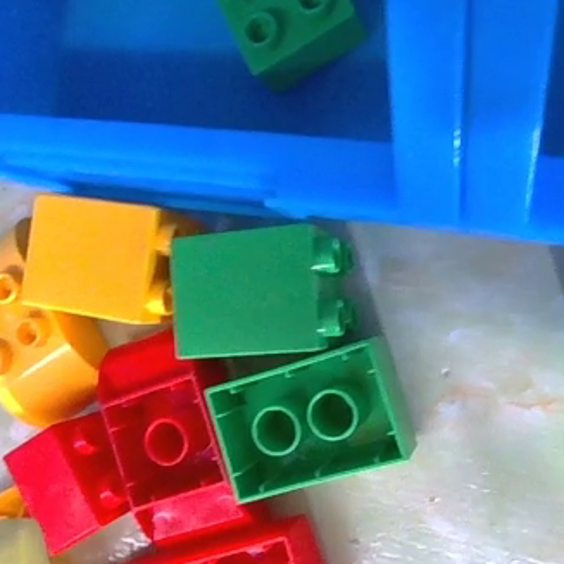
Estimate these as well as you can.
Reading this photo left to right like a line of text, which comes first, the small yellow lego at (97, 263) or the green lego at (288, 9)?
the small yellow lego
If someone viewed this photo upside down, would the small yellow lego at (97, 263) look higher than the green lego at (288, 9) to them?
yes
Using pixel coordinates with the origin at the top-left corner, does the small yellow lego at (97, 263) have a smaller x value than the green lego at (288, 9)?
yes
